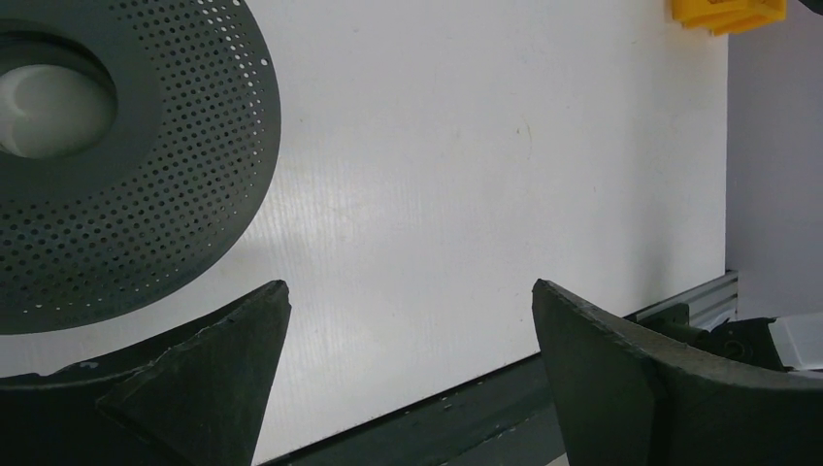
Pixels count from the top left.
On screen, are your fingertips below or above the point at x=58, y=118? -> below
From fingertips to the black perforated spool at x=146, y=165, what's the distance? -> 13.7cm
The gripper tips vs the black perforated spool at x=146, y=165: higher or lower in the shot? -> lower
